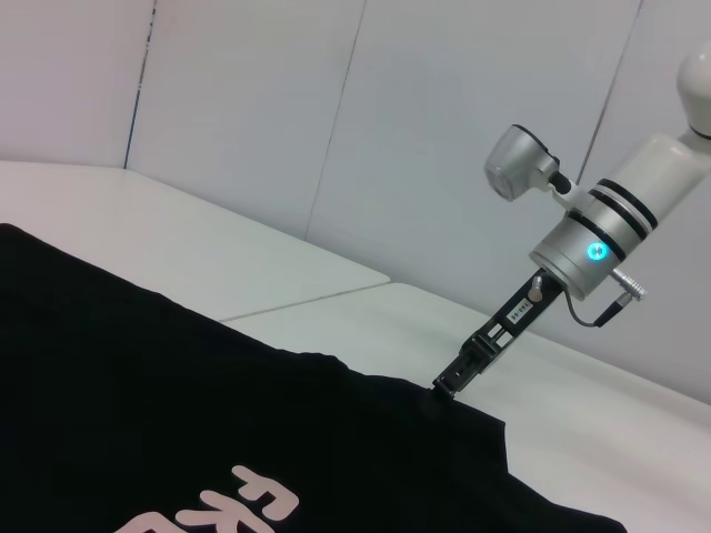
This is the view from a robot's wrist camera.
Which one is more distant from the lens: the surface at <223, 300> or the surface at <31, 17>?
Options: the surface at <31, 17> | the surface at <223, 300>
the surface at <31, 17>
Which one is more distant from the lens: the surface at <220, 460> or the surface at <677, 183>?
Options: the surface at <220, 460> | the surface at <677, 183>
the surface at <677, 183>
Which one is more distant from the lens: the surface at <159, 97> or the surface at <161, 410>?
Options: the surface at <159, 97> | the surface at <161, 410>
the surface at <159, 97>
